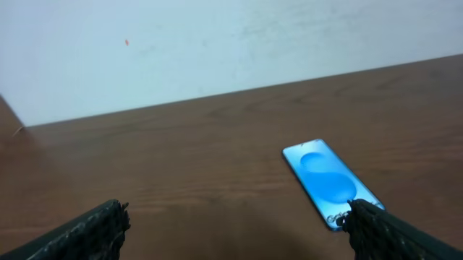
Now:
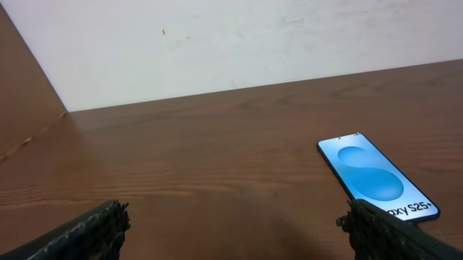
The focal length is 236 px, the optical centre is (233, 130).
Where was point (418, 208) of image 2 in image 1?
hidden
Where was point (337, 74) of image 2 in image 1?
[299, 79]
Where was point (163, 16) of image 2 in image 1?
[125, 27]
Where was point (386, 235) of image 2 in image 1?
on the gripper
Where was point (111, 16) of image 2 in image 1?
[68, 27]
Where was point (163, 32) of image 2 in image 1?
[126, 43]
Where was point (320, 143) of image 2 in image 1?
[285, 150]
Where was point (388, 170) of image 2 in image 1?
[344, 174]
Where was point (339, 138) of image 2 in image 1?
[302, 145]
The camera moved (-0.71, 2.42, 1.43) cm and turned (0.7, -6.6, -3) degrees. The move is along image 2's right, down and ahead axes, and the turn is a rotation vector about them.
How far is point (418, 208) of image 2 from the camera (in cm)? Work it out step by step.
In image 1: hidden, so can't triangulate
Depth ≈ 24.7 cm
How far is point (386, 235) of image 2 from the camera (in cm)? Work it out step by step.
In image 1: it moves with the camera, so can't triangulate
Depth ≈ 7.0 cm
